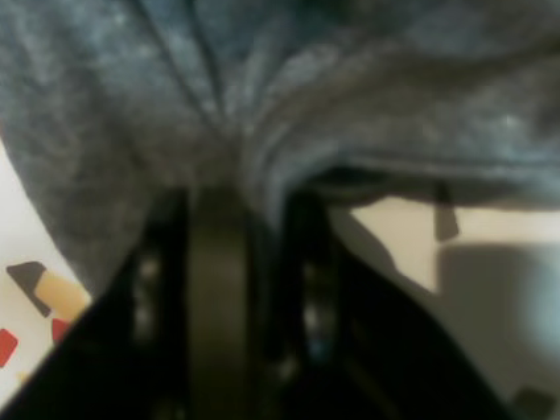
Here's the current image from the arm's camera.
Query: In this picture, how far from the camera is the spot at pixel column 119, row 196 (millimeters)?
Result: approximately 122 mm
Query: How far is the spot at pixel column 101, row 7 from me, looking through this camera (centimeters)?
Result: approximately 12 cm
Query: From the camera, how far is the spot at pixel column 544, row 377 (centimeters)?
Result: approximately 11 cm
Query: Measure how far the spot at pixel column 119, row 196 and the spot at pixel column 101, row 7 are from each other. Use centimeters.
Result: approximately 3 cm
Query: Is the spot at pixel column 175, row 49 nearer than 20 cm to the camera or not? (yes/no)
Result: yes
